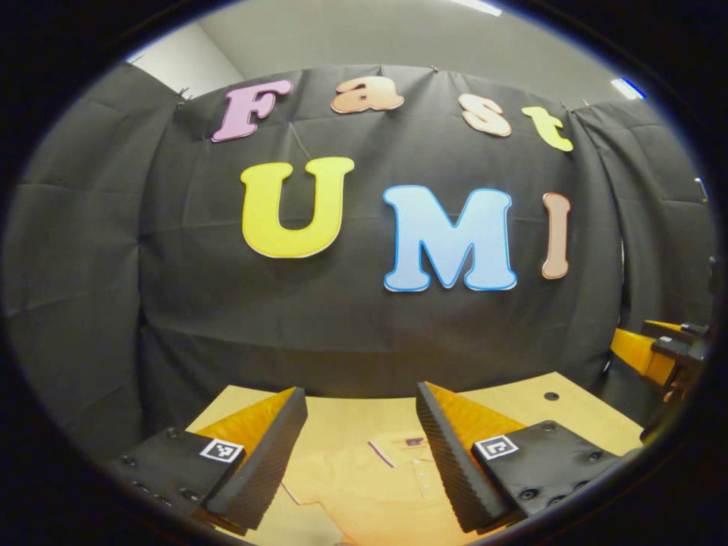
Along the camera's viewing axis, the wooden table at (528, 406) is 49.9 cm out.
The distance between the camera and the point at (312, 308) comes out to 69.6 cm.
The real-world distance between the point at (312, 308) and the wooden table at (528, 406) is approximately 76.0 cm.
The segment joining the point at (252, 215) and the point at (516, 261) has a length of 86.0 cm.
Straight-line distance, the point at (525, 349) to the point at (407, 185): 73.7 cm.
